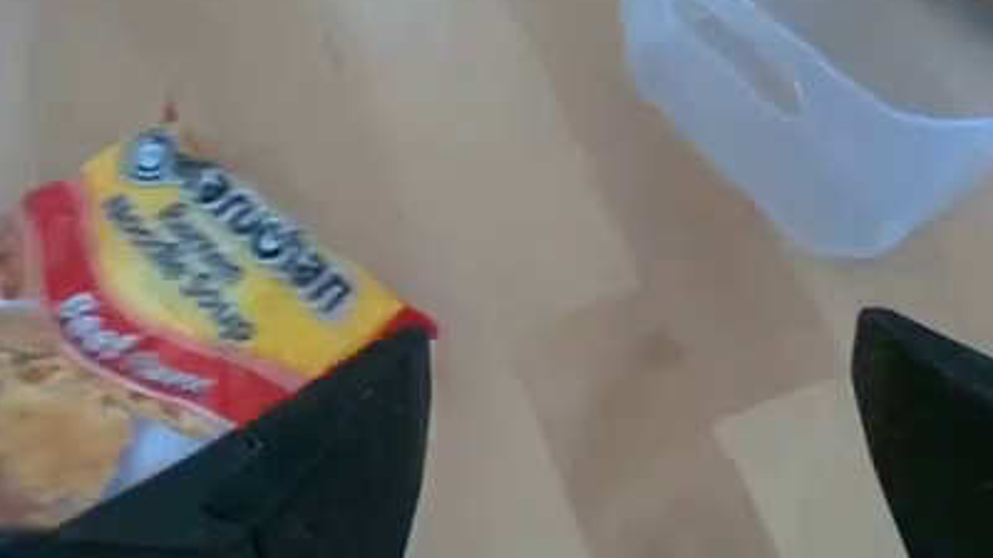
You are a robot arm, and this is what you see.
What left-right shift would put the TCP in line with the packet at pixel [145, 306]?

12.5 cm to the left

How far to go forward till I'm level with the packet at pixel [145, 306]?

around 10.7 cm

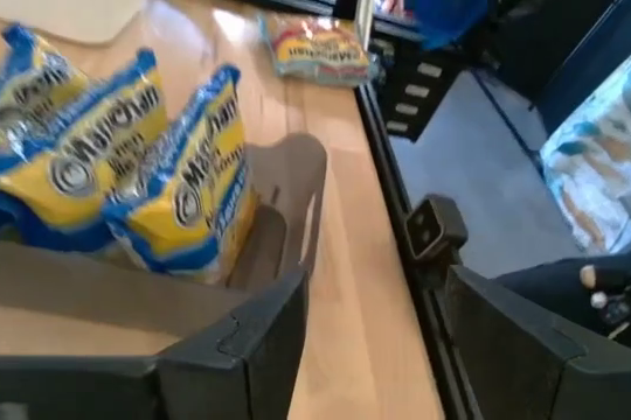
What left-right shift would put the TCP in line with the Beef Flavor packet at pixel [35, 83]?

17.1 cm to the left

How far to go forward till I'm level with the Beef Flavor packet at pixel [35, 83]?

around 11.1 cm

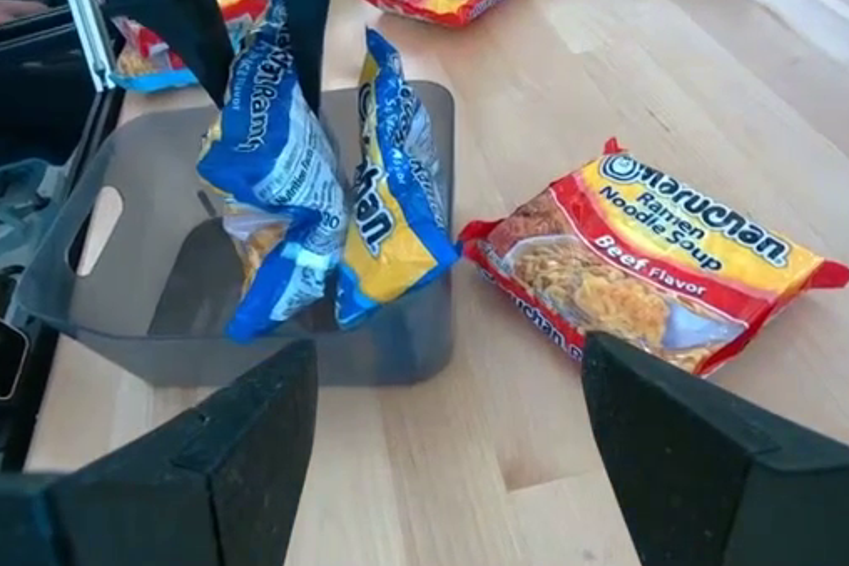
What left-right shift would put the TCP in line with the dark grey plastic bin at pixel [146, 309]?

15.9 cm to the left

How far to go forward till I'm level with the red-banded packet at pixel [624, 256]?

around 14.3 cm

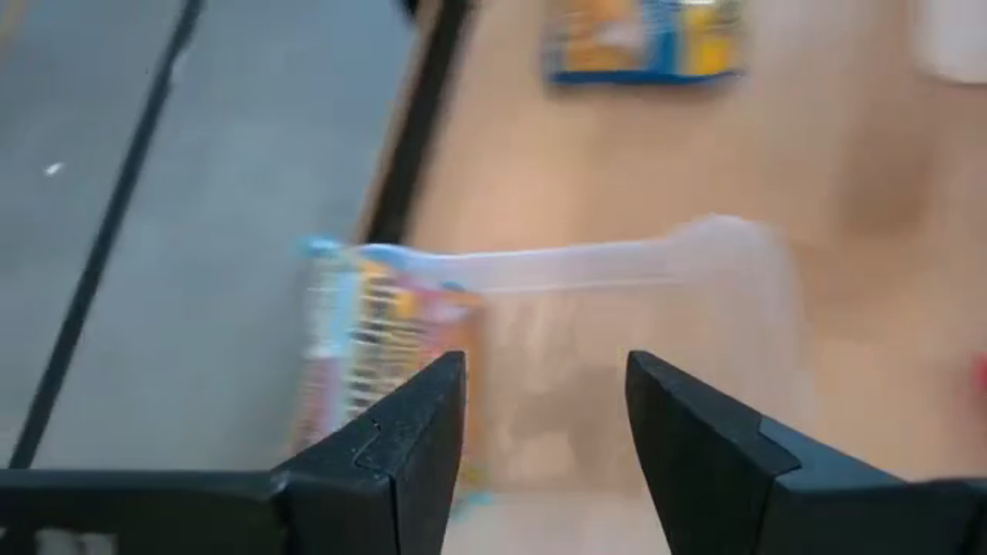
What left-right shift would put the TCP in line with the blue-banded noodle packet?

6.1 cm to the right

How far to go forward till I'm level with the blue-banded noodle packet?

around 22.3 cm

